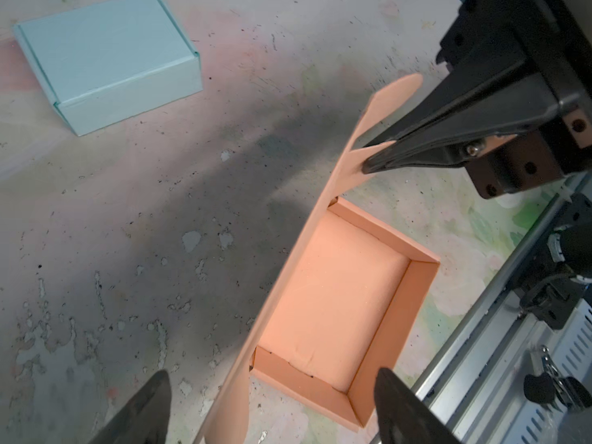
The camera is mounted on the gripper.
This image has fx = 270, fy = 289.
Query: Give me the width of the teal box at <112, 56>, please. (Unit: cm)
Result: 15.2 cm.
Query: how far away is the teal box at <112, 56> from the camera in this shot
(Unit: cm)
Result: 28.2 cm.
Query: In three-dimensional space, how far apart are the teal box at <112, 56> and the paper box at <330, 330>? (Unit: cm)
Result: 34.3 cm.
